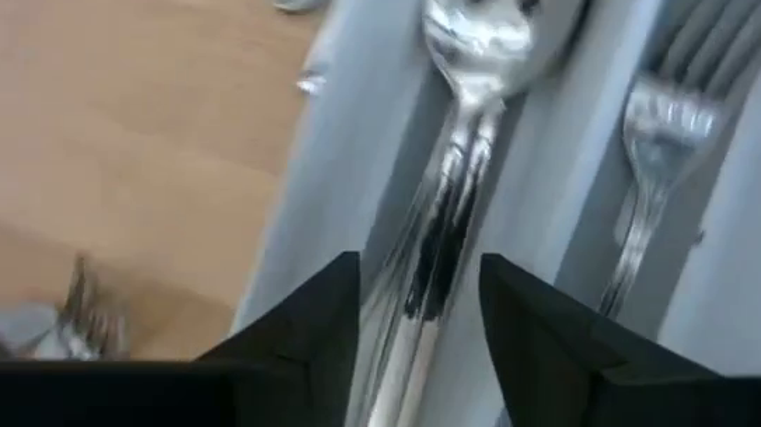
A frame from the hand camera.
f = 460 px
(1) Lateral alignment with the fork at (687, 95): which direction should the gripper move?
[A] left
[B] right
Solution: [B] right
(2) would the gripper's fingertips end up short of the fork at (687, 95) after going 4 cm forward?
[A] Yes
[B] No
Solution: [B] No
